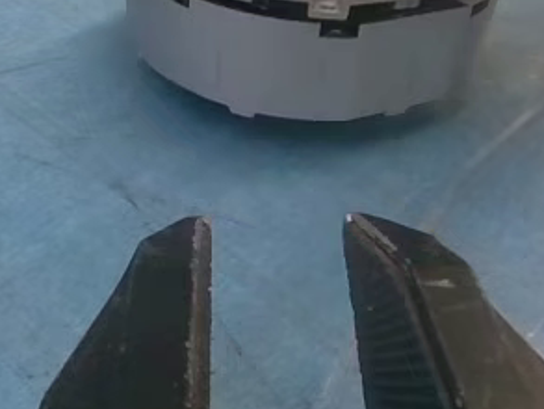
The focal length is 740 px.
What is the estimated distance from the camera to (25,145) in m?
0.16

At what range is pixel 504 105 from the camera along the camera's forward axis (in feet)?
0.64

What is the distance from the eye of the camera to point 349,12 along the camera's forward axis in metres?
0.14

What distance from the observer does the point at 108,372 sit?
6.9 centimetres

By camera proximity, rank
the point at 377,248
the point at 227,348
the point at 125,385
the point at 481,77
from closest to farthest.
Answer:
the point at 125,385
the point at 377,248
the point at 227,348
the point at 481,77

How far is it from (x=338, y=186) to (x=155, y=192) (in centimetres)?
4.0

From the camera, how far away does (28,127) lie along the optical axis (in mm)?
168

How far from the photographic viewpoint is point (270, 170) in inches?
6.47

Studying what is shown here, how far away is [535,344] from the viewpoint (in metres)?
0.14

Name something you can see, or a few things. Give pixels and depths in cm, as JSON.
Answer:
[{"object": "motor housing", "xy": [299, 30], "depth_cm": 14.7}]

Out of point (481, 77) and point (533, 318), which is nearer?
point (533, 318)

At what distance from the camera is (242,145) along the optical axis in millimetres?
170

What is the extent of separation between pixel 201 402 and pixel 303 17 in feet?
0.32

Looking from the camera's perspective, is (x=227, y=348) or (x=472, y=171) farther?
(x=472, y=171)

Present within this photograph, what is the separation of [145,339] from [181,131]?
0.11 m

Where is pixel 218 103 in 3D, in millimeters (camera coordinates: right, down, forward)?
(-12, -23, 164)

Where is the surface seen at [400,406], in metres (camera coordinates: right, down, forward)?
(0.013, 0.021, 0.078)

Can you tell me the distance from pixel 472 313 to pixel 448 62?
3.91 inches
